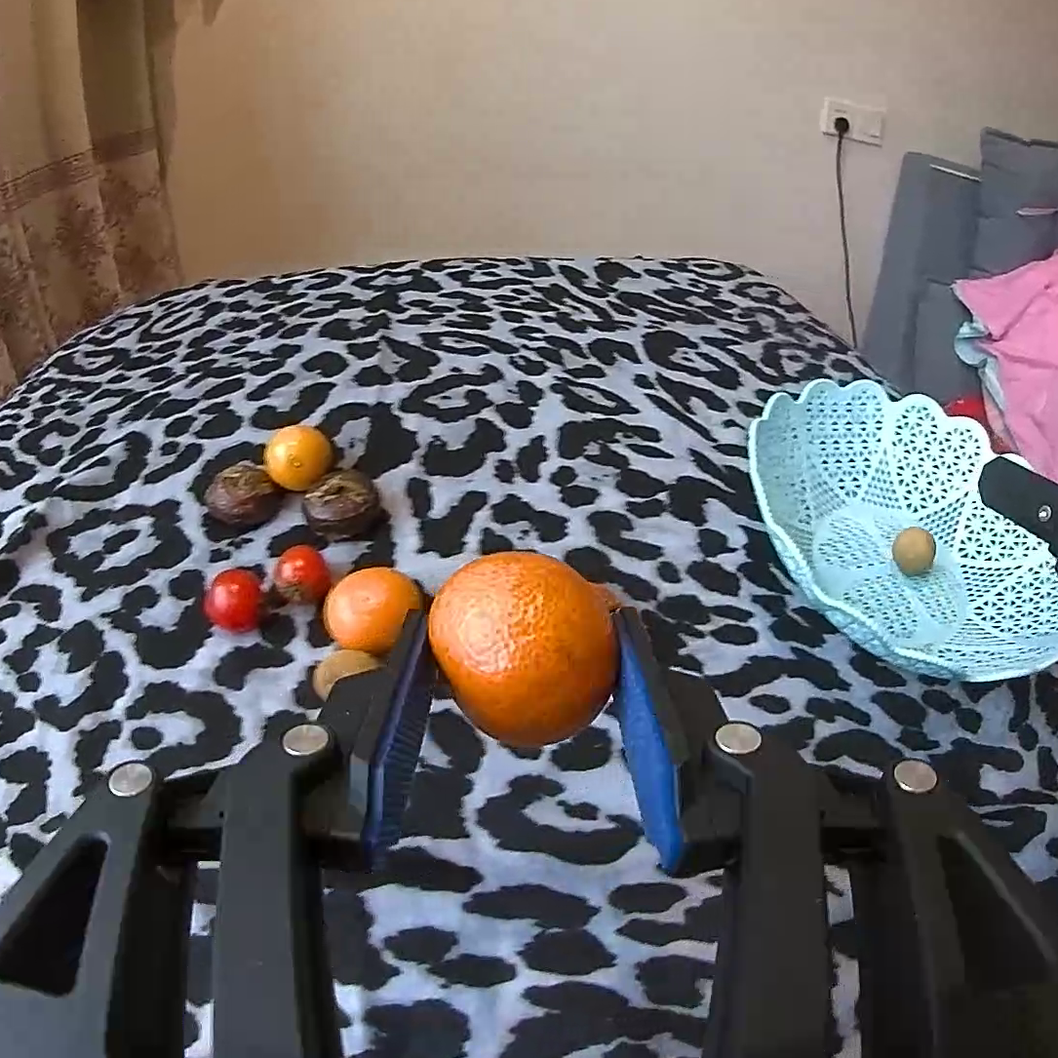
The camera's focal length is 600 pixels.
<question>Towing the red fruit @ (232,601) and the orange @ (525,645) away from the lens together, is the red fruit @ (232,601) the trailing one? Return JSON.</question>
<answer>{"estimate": "no"}</answer>
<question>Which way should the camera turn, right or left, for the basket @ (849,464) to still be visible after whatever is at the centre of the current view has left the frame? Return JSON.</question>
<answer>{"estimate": "right"}</answer>
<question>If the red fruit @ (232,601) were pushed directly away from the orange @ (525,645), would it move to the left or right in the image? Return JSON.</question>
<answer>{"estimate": "left"}</answer>
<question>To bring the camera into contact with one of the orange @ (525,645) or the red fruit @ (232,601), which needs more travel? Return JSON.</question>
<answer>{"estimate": "the red fruit"}</answer>
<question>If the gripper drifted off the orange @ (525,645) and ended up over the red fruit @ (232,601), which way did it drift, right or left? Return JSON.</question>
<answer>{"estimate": "left"}</answer>
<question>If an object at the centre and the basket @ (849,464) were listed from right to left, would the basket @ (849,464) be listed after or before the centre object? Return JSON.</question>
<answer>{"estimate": "before"}</answer>
